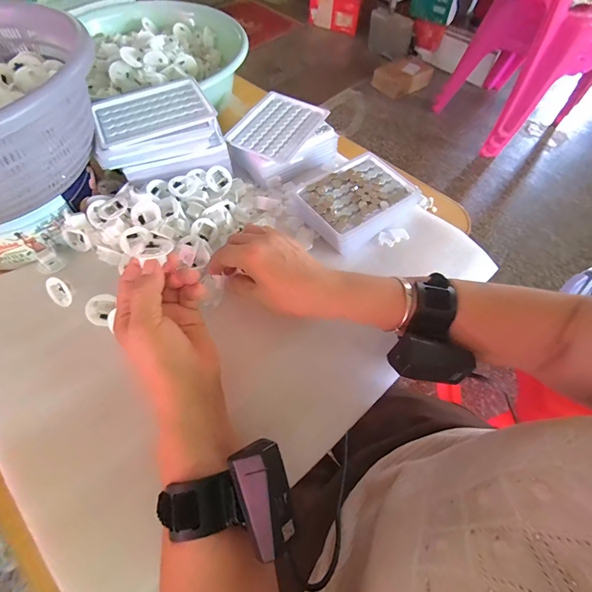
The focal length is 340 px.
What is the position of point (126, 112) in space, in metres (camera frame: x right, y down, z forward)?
(-0.202, -0.218, 0.405)

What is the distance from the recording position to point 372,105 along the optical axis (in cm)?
176.0

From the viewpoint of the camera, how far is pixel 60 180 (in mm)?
340

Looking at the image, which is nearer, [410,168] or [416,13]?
[410,168]

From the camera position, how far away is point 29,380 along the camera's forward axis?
1.008 feet

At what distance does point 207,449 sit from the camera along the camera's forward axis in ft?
0.831

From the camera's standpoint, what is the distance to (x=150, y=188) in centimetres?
41.2

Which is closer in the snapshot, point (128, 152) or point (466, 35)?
point (128, 152)

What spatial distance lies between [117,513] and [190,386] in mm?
134

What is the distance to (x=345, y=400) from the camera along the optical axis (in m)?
0.335

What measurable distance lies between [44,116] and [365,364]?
14.72 inches

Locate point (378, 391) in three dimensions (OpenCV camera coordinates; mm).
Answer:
(82, 95, 338)

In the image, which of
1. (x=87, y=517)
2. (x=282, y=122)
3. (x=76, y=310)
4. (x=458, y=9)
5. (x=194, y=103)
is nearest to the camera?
(x=87, y=517)

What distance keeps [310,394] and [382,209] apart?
228 millimetres

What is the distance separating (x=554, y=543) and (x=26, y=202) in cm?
48.7

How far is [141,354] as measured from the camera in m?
0.259

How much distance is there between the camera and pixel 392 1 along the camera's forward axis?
6.741ft

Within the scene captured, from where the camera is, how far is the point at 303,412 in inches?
12.85

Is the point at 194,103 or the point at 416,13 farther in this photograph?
the point at 416,13

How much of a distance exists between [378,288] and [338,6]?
2.739 metres

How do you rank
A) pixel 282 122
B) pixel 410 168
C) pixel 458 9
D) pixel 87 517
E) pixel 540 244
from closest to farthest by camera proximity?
pixel 87 517
pixel 282 122
pixel 540 244
pixel 410 168
pixel 458 9

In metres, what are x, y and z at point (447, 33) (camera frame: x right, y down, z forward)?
(0.916, -1.591, 2.058)

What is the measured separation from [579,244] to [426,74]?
4.387 ft
